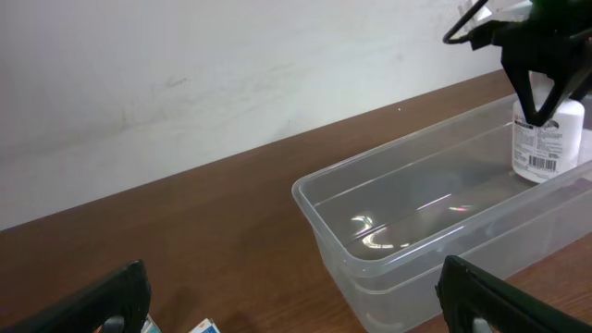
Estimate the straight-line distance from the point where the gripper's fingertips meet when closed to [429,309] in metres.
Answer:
0.196

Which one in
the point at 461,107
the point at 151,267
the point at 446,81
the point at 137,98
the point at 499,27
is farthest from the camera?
the point at 446,81

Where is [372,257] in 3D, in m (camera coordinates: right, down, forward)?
(0.079, 0.095, 0.316)

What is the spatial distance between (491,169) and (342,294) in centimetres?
25.0

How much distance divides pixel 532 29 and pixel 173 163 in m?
0.580

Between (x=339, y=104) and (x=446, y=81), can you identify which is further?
(x=446, y=81)

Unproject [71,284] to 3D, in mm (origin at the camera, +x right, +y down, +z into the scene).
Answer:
(-293, 153, 386)

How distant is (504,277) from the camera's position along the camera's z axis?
0.262 m

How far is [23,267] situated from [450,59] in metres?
0.883

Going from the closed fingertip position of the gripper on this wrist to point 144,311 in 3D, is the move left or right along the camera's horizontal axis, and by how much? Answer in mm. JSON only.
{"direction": "left", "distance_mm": 47}

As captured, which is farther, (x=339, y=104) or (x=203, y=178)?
(x=339, y=104)

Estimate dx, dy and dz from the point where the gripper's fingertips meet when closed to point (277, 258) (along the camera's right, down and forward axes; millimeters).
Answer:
(-22, 71, 250)

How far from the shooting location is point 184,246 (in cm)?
40.2

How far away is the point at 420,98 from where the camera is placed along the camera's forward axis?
2.210 feet

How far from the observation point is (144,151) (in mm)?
578

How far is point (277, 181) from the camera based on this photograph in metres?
0.495

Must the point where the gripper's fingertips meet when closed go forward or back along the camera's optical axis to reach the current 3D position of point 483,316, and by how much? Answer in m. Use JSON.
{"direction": "back", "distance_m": 0.021}

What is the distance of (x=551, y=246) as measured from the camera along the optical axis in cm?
26.8

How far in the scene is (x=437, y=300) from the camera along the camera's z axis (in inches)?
9.27

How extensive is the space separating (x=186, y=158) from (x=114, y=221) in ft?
0.565

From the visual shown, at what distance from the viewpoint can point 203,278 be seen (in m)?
0.344

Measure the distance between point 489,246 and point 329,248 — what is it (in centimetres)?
12.2

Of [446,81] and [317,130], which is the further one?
[446,81]

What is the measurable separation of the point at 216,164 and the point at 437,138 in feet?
1.385

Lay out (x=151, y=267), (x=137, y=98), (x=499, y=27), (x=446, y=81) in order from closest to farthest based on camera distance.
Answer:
(x=499, y=27), (x=151, y=267), (x=137, y=98), (x=446, y=81)

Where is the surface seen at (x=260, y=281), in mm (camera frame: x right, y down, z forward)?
(-40, 123, 322)

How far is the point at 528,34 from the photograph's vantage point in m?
0.257
